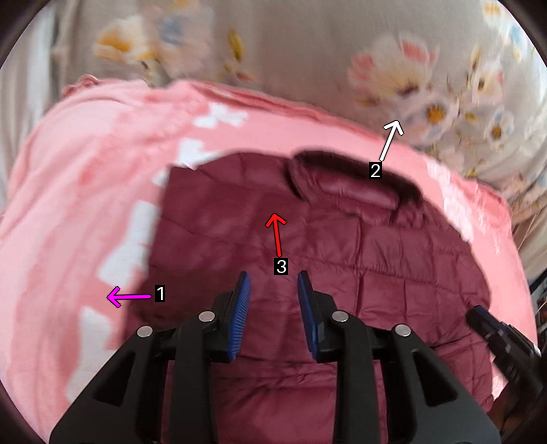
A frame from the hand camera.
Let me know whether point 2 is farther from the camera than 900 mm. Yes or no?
No

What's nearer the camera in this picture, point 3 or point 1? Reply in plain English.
That's point 1.

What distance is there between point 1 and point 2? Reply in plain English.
Best guess: 613 mm.

